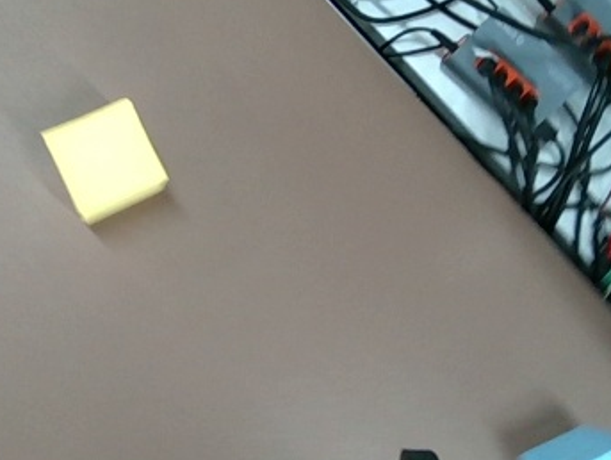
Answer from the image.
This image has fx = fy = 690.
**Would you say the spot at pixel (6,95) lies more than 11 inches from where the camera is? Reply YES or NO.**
YES.

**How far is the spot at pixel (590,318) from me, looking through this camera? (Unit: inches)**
~24.0 inches.

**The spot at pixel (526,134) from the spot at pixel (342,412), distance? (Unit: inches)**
~10.4 inches.

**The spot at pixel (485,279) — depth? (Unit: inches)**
~23.1 inches.

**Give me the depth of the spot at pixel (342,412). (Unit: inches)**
~21.5 inches.

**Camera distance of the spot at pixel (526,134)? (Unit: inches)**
~22.4 inches.

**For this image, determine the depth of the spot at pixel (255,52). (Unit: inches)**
~21.6 inches.

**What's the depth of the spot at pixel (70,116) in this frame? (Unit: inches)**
~19.9 inches.

